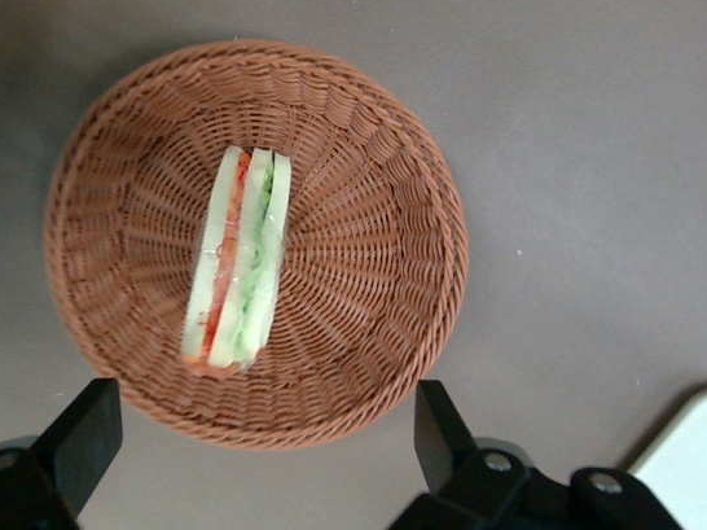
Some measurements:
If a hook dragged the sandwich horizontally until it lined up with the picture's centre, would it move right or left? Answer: right
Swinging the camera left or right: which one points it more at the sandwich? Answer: left
